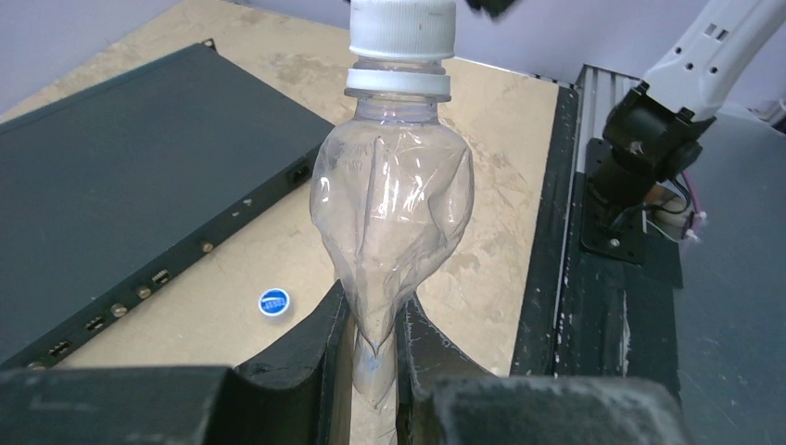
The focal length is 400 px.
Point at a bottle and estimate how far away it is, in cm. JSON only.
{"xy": [394, 176], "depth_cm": 11.1}
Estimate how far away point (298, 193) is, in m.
0.480
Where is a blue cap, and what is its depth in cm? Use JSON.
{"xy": [273, 300], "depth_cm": 37.9}
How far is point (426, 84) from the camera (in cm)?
11.0
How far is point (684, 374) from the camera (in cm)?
37.4
